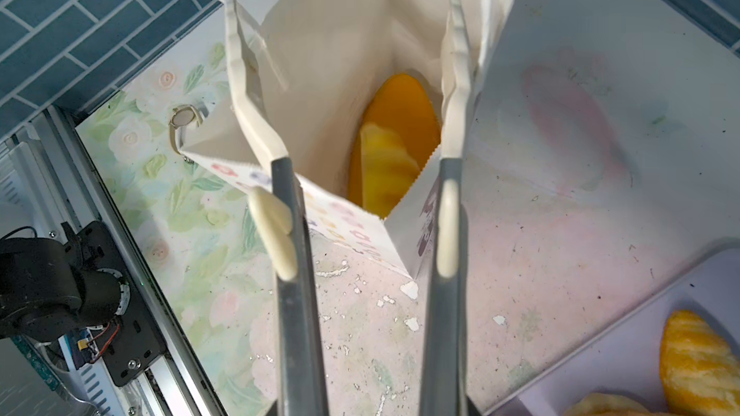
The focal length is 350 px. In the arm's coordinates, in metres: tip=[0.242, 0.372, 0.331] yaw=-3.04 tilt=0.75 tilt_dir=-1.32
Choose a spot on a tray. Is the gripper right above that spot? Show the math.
Tray: pixel (614, 368)
Spot straight below the gripper: (362, 414)
Error right in the image ≈ 0.216 m
Error up in the image ≈ -0.025 m, after correcting for the viewing angle (in raw pixels, the point is above the landing spot)
Image right, in the arm's axes = (cos(yaw), sin(yaw)) = (cos(-3.04), sin(-3.04)) = (-0.995, -0.101)
Image up, in the arm's axes = (-sin(yaw), cos(yaw)) = (0.101, -0.995)
Move = error right × image right + error up × image up = 0.216 × (-0.995, -0.101) + (-0.025) × (0.101, -0.995) = (-0.217, 0.003) m
New position = tip + move = (0.242, 0.372) + (-0.217, 0.003) = (0.025, 0.375) m
Length of the move = √((-0.217)² + 0.003²) = 0.217 m
Lined up (within 0.02 m)? 0.217 ≥ 0.02, so no
